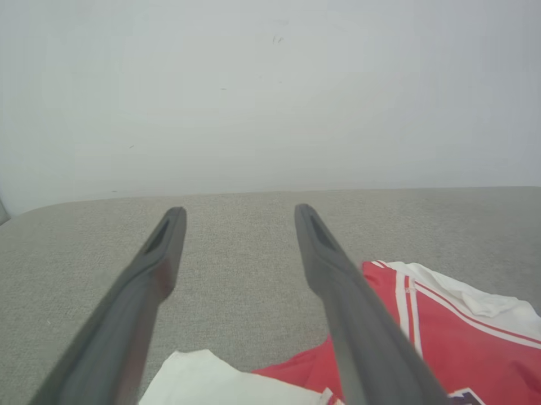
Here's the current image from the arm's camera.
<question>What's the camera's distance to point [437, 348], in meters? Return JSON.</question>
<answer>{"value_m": 0.209}</answer>
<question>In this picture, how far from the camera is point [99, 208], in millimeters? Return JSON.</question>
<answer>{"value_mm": 442}</answer>
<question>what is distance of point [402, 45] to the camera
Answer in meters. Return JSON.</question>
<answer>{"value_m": 0.558}</answer>
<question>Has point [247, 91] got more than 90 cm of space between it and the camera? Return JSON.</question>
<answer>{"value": false}</answer>
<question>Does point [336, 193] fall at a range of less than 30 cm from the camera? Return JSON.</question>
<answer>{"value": false}</answer>
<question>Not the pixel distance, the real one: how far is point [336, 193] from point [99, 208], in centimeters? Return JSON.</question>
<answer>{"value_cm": 40.8}</answer>
